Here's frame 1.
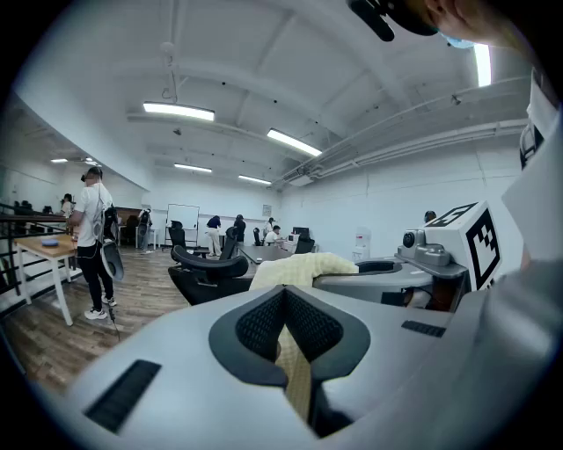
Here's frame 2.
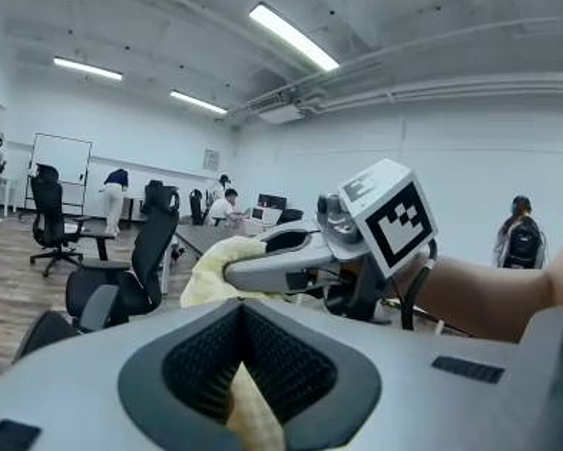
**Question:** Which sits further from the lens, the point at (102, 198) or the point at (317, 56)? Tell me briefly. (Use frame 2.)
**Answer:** The point at (102, 198), by depth.

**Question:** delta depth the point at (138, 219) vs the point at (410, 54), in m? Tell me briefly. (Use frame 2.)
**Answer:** Approximately 1.96 metres.

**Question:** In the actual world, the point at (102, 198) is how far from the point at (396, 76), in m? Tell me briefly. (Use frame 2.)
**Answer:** About 6.33 metres.

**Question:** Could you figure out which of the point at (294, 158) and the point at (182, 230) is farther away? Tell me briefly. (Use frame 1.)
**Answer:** My answer is the point at (294, 158).

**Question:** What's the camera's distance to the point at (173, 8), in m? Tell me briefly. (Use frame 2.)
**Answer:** 1.83 metres, roughly.

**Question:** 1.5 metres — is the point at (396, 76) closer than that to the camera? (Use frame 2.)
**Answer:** No.

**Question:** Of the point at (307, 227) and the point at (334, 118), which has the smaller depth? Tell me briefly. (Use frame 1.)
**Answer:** The point at (334, 118) is closer to the camera.

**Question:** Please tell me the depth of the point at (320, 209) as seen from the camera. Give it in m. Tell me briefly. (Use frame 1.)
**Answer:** Around 4.55 metres.

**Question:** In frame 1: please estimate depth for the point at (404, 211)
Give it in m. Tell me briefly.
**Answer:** It's about 2.30 metres away.

